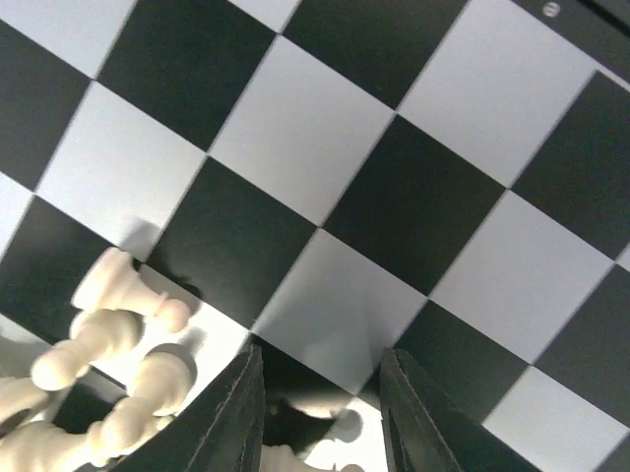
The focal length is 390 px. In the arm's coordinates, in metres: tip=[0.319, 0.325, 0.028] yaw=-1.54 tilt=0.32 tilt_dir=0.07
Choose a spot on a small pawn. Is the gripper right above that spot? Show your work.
Small pawn: at (279, 457)
Where the gripper would land: (322, 367)
Error right in the image ≈ -0.012 m
Error up in the image ≈ -0.024 m
Image right, in the arm's axes = (cos(yaw), sin(yaw)) = (cos(-1.54), sin(-1.54)) = (0.031, -1.000)
Image up, in the arm's axes = (-sin(yaw), cos(yaw)) = (1.000, 0.031)
Move = error right × image right + error up × image up = -0.012 × (0.031, -1.000) + (-0.024) × (1.000, 0.031) = (-0.024, 0.011) m
Target = tip + move = (0.319, 0.325) + (-0.024, 0.011) = (0.295, 0.336) m
Length of the move = √((-0.024)² + 0.011²) = 0.026 m
Lined up (within 0.02 m)? 0.026 ≥ 0.02, so no
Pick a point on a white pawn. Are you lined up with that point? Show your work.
White pawn: at (110, 285)
Where the gripper would land: (322, 367)
Error right in the image ≈ -0.046 m
Error up in the image ≈ 0.024 m
Image right, in the arm's axes = (cos(yaw), sin(yaw)) = (cos(-1.54), sin(-1.54)) = (0.031, -1.000)
Image up, in the arm's axes = (-sin(yaw), cos(yaw)) = (1.000, 0.031)
Move = error right × image right + error up × image up = -0.046 × (0.031, -1.000) + 0.024 × (1.000, 0.031) = (0.023, 0.047) m
Target = tip + move = (0.319, 0.325) + (0.023, 0.047) = (0.342, 0.372) m
Length of the move = √(0.023² + 0.047²) = 0.052 m
Lined up (within 0.02 m)? 0.052 ≥ 0.02, so no
